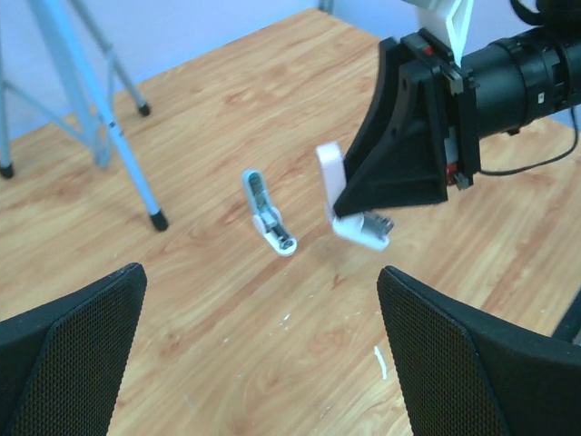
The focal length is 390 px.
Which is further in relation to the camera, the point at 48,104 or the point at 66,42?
the point at 48,104

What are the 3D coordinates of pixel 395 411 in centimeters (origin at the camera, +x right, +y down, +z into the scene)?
(10.0, 18.5, 38.0)

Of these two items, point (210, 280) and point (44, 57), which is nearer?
point (210, 280)

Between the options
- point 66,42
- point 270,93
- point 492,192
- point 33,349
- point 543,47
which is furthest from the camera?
point 270,93

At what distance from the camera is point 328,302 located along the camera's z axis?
0.44 metres

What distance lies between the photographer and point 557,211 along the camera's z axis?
0.56m

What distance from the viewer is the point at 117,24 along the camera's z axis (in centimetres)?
59.9

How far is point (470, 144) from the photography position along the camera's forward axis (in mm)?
257

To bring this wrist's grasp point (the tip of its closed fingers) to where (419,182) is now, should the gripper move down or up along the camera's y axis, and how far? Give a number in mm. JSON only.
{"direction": "up", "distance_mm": 45}

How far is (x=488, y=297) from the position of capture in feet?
1.53

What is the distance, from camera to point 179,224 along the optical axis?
1.629ft

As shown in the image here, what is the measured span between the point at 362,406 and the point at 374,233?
0.568ft

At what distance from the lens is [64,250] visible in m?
0.46

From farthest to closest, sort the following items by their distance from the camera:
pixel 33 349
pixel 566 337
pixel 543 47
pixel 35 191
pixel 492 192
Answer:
1. pixel 492 192
2. pixel 35 191
3. pixel 566 337
4. pixel 543 47
5. pixel 33 349

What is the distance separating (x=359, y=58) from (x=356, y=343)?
57.2 centimetres

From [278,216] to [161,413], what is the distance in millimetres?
252

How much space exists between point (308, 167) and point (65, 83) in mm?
328

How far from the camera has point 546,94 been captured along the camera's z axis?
248 mm

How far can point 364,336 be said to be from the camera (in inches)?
16.66

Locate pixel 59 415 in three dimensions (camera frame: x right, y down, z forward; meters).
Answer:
(-0.052, 0.045, 0.084)

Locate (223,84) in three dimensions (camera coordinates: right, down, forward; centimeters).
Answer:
(-12.0, -23.6, 69.2)

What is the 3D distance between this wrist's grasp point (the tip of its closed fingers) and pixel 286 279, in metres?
0.32

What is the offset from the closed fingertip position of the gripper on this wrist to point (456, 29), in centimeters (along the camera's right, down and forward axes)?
(10.5, -12.7, 8.0)

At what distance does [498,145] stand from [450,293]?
29.9 cm

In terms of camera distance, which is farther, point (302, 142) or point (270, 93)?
point (270, 93)

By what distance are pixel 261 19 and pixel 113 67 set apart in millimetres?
406

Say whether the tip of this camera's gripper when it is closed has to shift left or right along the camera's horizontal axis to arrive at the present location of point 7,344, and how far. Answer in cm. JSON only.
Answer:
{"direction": "left", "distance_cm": 4.1}
